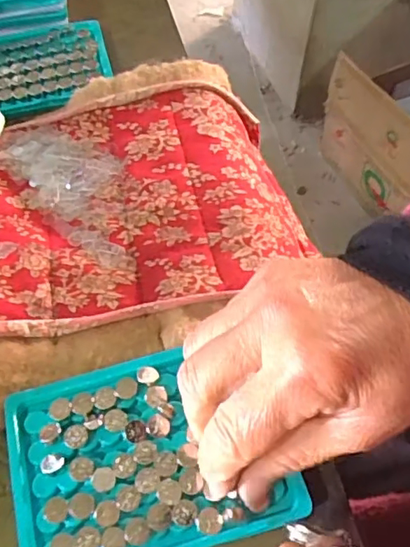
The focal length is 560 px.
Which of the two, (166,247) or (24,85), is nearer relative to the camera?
(166,247)

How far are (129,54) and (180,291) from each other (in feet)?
0.834

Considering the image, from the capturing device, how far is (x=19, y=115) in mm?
413

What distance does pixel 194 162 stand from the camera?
0.390 m

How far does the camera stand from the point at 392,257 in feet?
0.782

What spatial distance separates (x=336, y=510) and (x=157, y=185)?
0.731 ft

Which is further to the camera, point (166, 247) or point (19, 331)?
point (166, 247)

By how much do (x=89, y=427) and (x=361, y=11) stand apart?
1.232 metres

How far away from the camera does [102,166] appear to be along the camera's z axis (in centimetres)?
38.7

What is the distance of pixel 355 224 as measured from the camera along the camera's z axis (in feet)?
4.206

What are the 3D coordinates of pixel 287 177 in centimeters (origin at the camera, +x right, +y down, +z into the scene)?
(19.3, -22.7, 131.9)

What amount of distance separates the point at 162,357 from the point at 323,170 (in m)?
1.126

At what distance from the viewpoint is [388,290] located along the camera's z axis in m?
0.230

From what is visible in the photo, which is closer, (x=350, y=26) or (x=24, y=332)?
(x=24, y=332)

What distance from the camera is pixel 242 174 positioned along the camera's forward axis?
0.391 meters

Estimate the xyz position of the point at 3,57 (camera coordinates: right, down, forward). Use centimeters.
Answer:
(-16.6, -17.9, 44.7)

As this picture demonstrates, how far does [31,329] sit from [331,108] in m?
1.067

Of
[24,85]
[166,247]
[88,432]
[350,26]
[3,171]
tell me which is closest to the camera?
[88,432]

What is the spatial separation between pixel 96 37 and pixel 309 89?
1021mm

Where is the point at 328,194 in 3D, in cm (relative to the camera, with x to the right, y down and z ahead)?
(28.8, -18.6, 131.8)

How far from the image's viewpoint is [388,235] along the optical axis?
24.5 cm

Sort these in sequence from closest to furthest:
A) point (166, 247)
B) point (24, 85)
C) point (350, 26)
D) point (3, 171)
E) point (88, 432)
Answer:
point (88, 432) < point (166, 247) < point (3, 171) < point (24, 85) < point (350, 26)

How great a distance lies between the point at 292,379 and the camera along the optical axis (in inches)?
8.18
